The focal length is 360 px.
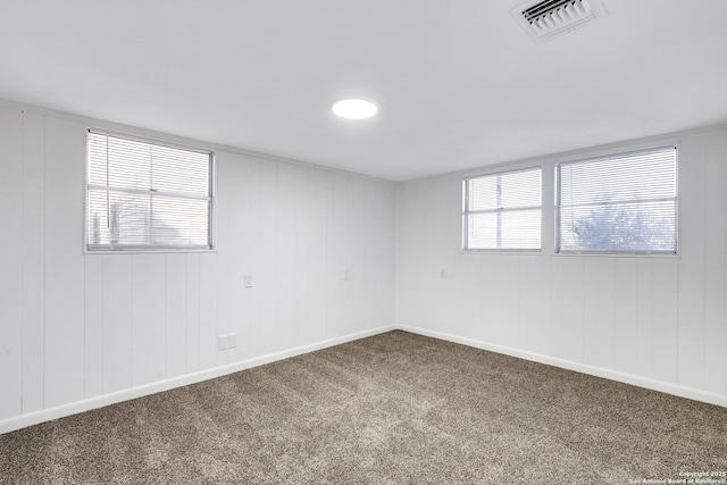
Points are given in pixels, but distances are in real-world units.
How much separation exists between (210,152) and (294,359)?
2359 mm

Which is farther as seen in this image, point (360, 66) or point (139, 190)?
point (139, 190)

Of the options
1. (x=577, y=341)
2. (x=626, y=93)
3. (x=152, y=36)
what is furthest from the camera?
(x=577, y=341)

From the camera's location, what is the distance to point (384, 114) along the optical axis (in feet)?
8.95

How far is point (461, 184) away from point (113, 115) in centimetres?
376

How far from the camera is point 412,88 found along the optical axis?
2.27 m

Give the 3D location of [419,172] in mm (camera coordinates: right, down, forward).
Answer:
(745, -933, 4742)

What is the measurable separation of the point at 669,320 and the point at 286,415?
3358 millimetres

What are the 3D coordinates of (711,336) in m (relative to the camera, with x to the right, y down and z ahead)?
(2.87, 0.78, 2.95)

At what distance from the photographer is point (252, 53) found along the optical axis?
1883mm

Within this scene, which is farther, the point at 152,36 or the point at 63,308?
the point at 63,308

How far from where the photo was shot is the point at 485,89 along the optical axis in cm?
229

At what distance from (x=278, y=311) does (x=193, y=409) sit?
139 centimetres

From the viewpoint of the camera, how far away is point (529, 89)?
2.29 meters

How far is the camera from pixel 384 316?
5316 mm

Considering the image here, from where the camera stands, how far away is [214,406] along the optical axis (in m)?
2.84

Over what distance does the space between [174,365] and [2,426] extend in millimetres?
1102

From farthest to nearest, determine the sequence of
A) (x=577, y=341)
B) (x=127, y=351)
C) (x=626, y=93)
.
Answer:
(x=577, y=341), (x=127, y=351), (x=626, y=93)

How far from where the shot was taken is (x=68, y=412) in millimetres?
2666

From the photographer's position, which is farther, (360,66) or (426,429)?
(426,429)

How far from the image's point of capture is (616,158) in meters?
3.48

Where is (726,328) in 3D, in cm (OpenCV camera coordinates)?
(293, 70, 288)

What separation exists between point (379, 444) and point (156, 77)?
2657 millimetres
